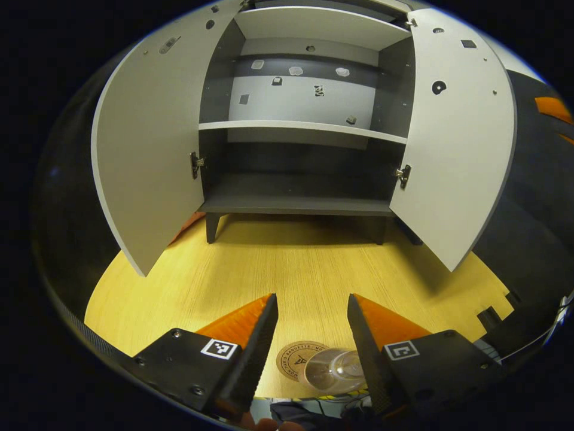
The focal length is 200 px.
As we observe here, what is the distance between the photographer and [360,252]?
0.392 metres

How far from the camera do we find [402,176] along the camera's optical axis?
1.048 feet

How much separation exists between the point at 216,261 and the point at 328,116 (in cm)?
57.1

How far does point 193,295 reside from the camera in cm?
28.3

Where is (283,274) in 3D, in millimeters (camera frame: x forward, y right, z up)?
(339, -8, -124)

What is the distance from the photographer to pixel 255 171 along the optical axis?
22.01 inches

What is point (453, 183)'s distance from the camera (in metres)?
0.196

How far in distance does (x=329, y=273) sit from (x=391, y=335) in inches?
10.80

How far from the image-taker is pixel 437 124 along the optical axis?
213 millimetres

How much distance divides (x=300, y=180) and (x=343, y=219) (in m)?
0.170

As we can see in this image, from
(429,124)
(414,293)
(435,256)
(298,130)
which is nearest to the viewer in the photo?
(429,124)

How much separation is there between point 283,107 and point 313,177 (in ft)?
0.952

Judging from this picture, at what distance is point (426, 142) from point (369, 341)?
0.353 meters

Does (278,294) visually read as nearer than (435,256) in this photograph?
Yes

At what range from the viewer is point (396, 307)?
25.6 cm

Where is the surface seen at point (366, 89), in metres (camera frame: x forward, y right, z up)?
(0.475, 0.247, 0.494)

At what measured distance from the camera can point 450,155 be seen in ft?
0.646

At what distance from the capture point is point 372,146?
0.485 meters

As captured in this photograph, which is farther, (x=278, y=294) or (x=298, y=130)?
(x=298, y=130)

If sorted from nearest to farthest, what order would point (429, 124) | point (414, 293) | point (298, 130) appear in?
1. point (429, 124)
2. point (414, 293)
3. point (298, 130)

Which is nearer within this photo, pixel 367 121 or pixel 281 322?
pixel 281 322

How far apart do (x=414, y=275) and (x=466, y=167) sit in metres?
0.272

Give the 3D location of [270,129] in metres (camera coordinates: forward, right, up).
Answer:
(0.515, -0.057, 0.290)
